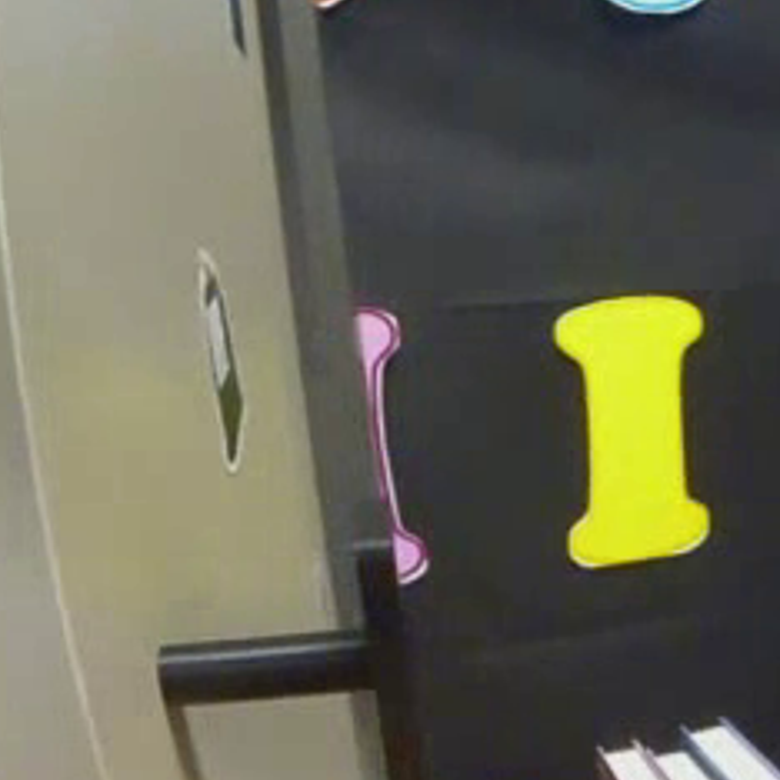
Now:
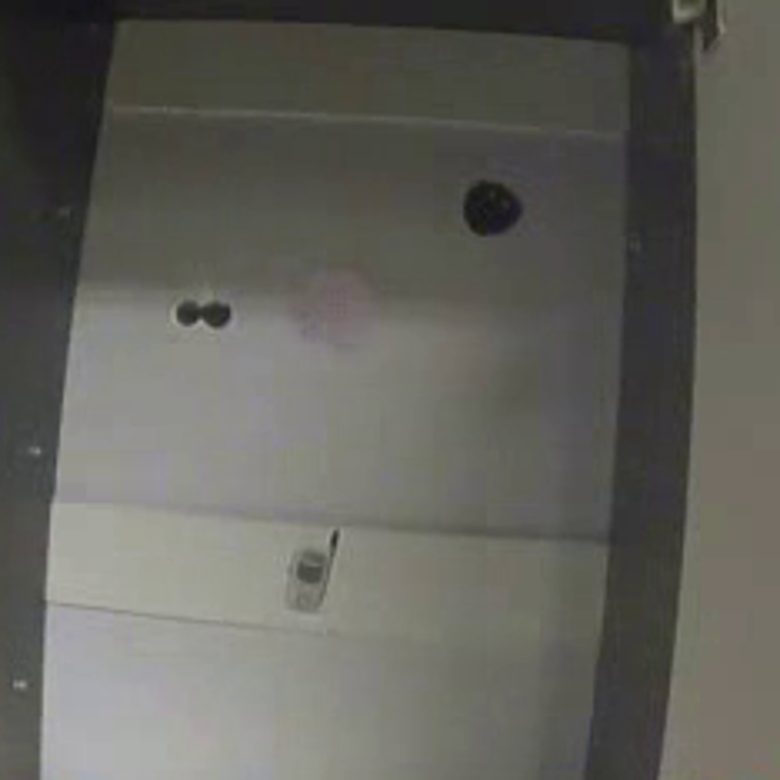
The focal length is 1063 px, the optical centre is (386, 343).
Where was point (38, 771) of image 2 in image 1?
out of view
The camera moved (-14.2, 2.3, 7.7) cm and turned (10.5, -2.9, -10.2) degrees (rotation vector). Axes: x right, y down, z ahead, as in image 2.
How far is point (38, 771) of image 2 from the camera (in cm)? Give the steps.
In image 1: out of view, so can't triangulate
Estimated depth ≈ 60.6 cm
